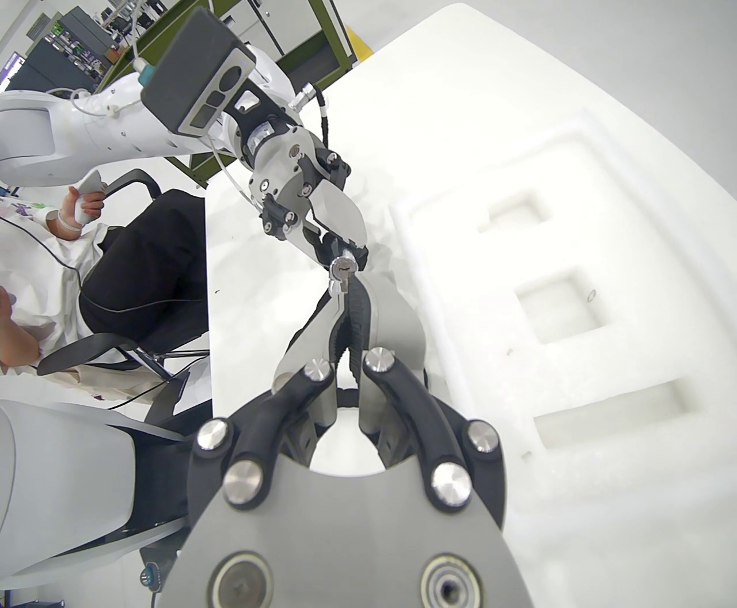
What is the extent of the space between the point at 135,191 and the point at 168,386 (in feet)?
5.401

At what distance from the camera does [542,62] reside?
0.313 meters

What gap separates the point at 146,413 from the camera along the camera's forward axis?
832 mm

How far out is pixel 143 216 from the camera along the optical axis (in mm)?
529

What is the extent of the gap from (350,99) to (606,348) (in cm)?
49.6

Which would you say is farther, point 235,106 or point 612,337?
point 235,106

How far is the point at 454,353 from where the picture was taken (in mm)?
223

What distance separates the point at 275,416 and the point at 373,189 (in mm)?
344

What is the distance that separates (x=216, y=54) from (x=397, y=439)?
0.209 m

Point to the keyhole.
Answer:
[344,265]

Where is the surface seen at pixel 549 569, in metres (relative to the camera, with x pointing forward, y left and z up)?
(0.180, -0.142, -0.207)

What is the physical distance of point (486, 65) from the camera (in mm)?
348

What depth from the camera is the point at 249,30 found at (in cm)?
127.6

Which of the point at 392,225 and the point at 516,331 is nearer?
the point at 516,331

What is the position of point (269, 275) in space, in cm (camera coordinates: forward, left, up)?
(41.0, 13.5, 2.6)

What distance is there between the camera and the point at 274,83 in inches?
10.45

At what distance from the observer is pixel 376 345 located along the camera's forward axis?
0.094m

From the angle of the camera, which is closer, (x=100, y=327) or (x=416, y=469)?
(x=416, y=469)
